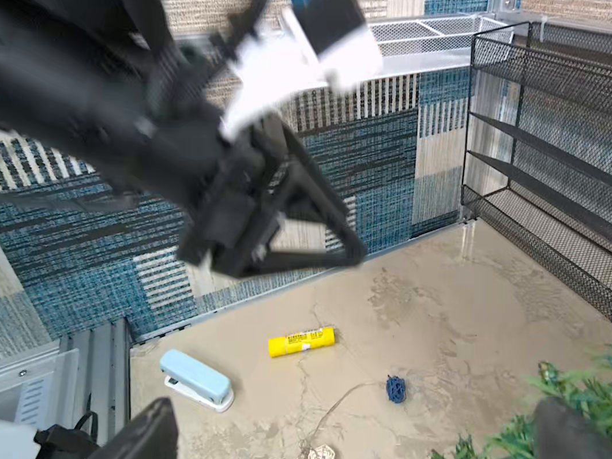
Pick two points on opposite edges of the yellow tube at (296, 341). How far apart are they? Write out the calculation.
Physical size ≈ 9.9 cm
Opposite edges: (268, 348), (334, 334)
Size in the image = sqrt((334 - 268)^2 + (348 - 334)^2) = 67 px
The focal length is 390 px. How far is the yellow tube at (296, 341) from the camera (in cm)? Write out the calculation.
Distance from the camera = focal length * physical size / size in the image = 390 * 9.9 / 67 = 57.6 cm
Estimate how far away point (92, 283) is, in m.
0.61
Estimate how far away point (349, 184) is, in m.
0.75
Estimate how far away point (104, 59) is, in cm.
17.6
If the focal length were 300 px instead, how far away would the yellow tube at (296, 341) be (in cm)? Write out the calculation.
Distance from the camera = focal length * physical size / size in the image = 300 * 9.9 / 67 = 44.3 cm
